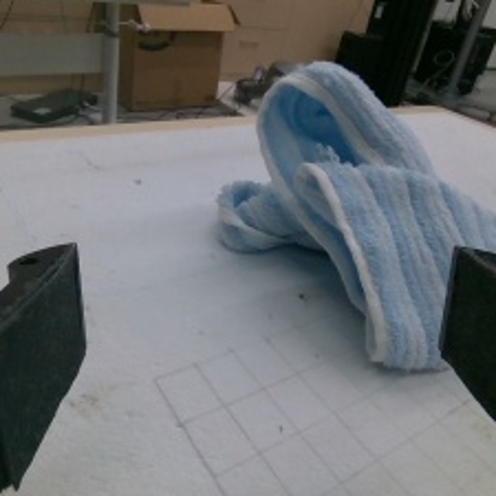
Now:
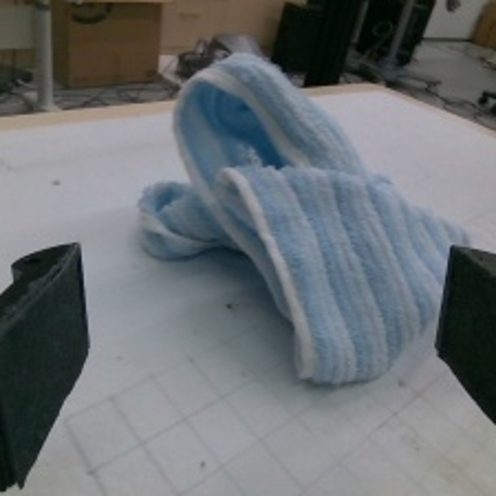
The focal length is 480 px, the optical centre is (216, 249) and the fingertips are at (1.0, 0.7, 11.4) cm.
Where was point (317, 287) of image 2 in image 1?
[391, 274]
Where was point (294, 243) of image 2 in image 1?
[369, 233]
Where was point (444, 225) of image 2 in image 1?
out of view
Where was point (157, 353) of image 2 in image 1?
[235, 332]
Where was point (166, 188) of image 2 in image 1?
[243, 186]
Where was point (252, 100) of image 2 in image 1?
[331, 103]
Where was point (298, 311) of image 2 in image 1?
[373, 296]
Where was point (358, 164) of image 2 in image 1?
[430, 168]
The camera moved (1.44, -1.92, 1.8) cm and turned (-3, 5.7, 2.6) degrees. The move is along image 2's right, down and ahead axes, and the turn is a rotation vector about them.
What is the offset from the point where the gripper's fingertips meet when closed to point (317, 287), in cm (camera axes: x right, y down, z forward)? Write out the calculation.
Match in image 1: (391, 274)
Lens distortion: small
Without the rotation = (391, 274) rotated by (3, -5.7, -2.6) degrees = (339, 242)
Parallax in y = 242 - 287 = -45 px
Pixels from centre = 242 - 249 = -7 px
Depth = (focal length * move down - pixels from centre * move ahead) / parallax = (480 * (-1.92) - (-7) * 1.8) / (-45) = (-921.6 - (-12.6)) / (-45) = -909 / (-45) = 20.2 cm
Right of the camera = (x - centre x) * depth / focal length = (317 - 216) * 20.2 / 480 = 4.3 cm
Down from the camera = (y - centre y) * depth / focal length = (287 - 249) * 20.2 / 480 = 1.6 cm
Offset = (right, down, depth) - fingertips = (4.3, 1.6, 20.2) - (1.0, 0.7, 11.4) = (3.3, 0.9, 8.8) cm
Between the fingers? no
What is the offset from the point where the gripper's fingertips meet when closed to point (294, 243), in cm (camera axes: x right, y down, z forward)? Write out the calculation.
Match in image 1: (369, 233)
Lens distortion: small
Without the rotation = (369, 233) rotated by (3, -5.7, -2.6) degrees = (317, 203)
Parallax in y = 203 - 243 = -40 px
Pixels from centre = 203 - 249 = -46 px
Depth = (focal length * move down - pixels from centre * move ahead) / parallax = (480 * (-1.92) - (-46) * 1.8) / (-40) = (-921.6 - (-82.8)) / (-40) = -838.8 / (-40) = 21.0 cm
Right of the camera = (x - centre x) * depth / focal length = (294 - 216) * 21.0 / 480 = 3.4 cm
Down from the camera = (y - centre y) * depth / focal length = (243 - 249) * 21.0 / 480 = -0.3 cm
Offset = (right, down, depth) - fingertips = (3.4, -0.3, 21.0) - (1.0, 0.7, 11.4) = (2.4, -1.0, 9.6) cm
Between the fingers? no
